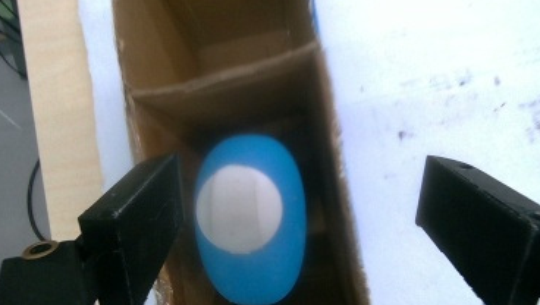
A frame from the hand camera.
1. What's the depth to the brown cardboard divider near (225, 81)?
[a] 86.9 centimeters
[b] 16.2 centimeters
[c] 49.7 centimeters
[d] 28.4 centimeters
b
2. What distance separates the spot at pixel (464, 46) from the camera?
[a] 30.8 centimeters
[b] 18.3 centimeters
a
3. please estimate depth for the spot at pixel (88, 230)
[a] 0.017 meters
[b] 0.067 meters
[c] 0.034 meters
b
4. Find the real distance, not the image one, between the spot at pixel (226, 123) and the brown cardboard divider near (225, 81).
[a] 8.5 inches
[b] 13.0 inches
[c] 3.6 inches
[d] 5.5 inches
c
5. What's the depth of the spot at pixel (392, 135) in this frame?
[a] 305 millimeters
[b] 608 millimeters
a
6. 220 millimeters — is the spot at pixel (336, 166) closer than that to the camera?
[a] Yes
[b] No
a
